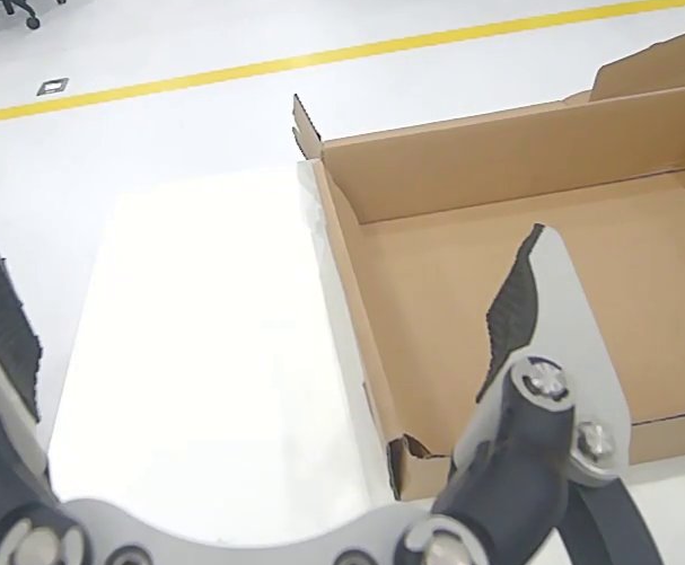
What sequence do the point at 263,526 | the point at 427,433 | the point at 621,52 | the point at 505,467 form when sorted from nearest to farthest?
the point at 505,467 < the point at 263,526 < the point at 427,433 < the point at 621,52

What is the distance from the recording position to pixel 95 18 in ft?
8.07

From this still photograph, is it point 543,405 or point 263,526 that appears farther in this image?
point 263,526

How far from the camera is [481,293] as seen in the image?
386mm

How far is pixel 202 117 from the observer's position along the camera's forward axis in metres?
1.82

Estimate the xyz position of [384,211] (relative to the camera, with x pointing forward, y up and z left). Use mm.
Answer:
(434, 56, -33)

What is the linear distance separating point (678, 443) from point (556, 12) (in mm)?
2317

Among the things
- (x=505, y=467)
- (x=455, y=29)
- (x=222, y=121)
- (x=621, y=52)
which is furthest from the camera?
(x=455, y=29)

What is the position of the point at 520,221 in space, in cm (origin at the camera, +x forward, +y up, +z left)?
(43.0, 4.7, -13.2)

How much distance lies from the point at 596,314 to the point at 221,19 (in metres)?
2.43

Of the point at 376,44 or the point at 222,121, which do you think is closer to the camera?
the point at 222,121

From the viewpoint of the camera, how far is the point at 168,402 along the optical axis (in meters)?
0.34

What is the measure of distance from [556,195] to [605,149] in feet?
0.16

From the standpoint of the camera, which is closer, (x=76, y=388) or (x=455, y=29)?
(x=76, y=388)

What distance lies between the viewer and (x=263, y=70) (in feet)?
6.55

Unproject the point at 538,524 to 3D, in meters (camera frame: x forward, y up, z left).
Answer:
(0.076, -0.030, -0.024)

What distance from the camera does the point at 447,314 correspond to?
37.6 centimetres

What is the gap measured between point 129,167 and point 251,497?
1564 millimetres

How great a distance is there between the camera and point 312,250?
429 mm

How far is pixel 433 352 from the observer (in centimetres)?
35.8

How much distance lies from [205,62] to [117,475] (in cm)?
209.2

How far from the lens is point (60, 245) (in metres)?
1.43

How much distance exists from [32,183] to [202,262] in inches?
60.31
